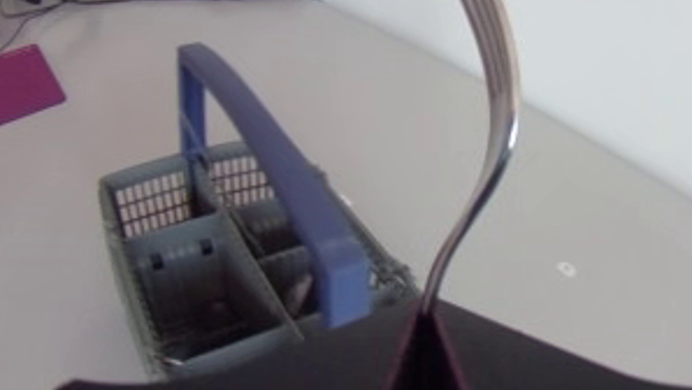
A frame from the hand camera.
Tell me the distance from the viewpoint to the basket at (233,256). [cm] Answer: 33.2 centimeters
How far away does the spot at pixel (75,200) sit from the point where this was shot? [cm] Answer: 49.5 centimeters
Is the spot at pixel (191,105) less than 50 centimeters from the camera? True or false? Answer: true
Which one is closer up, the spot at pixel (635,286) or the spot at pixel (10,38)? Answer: the spot at pixel (635,286)
